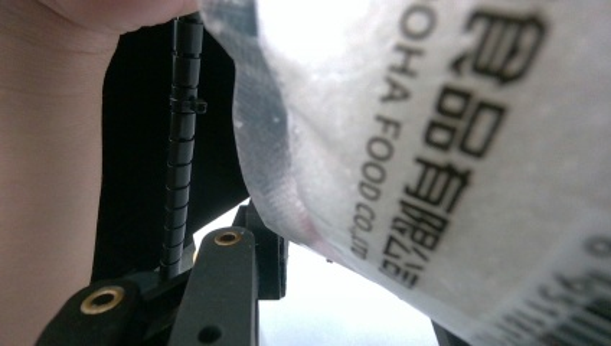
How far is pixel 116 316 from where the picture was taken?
6.4 cm

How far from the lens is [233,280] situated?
0.072 meters

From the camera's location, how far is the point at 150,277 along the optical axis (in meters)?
0.255
